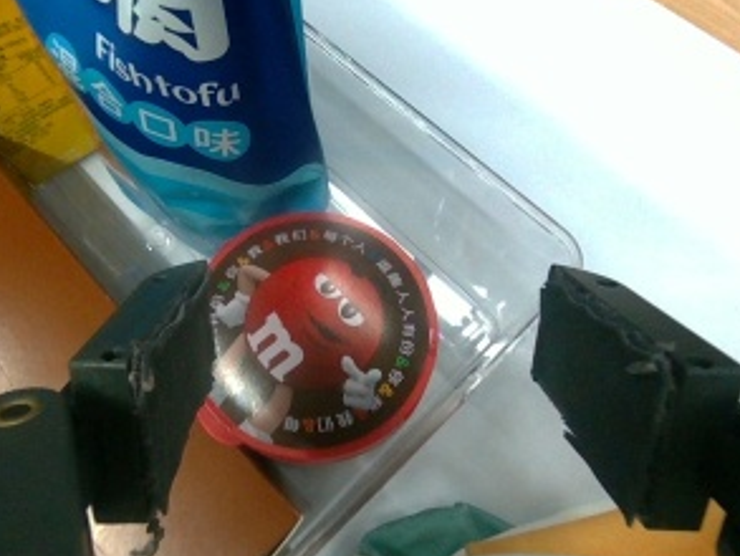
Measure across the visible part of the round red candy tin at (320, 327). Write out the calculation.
Real span ≈ 6.5 cm
Opposite edges: (313, 460), (328, 212)
Span in the image = √((328 - 313)² + (460 - 212)²) = 248 px
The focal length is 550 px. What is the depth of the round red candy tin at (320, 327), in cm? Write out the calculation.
Distance = focal length · real span / span in the image = 550 · 6.5 / 248 = 14.4 cm
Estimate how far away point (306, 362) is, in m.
0.141
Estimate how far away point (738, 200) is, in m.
0.234
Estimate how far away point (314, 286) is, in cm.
14.7
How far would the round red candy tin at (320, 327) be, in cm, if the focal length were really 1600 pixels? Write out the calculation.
Distance = focal length · real span / span in the image = 1600 · 6.5 / 248 = 41.9 cm
